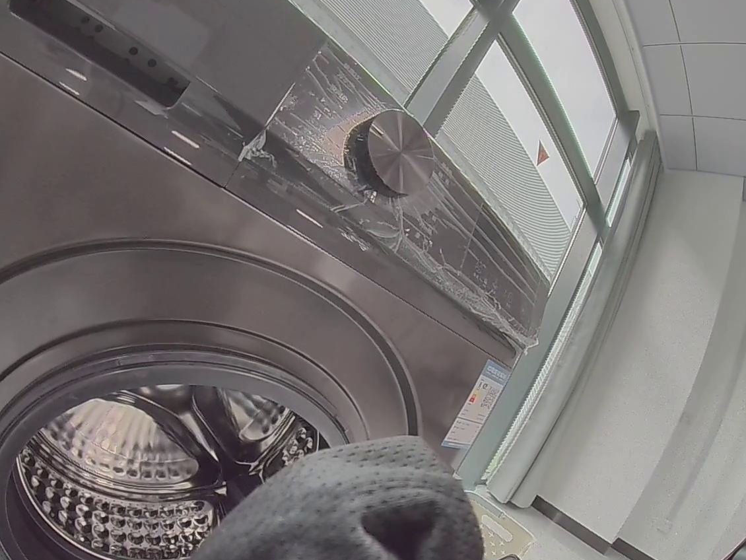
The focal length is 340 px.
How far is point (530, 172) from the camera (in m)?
1.581
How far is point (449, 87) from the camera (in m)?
1.028
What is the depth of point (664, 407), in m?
1.767
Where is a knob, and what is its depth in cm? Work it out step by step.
Location: (388, 149)
Endpoints: (371, 119), (415, 192)
Apparent size = √((415 - 371)² + (192 - 119)²) = 85 px
Physical size ≈ 5.7 cm
Distance from the camera = focal length · physical size / apparent size = 340 · 5.7 / 85 = 22.8 cm
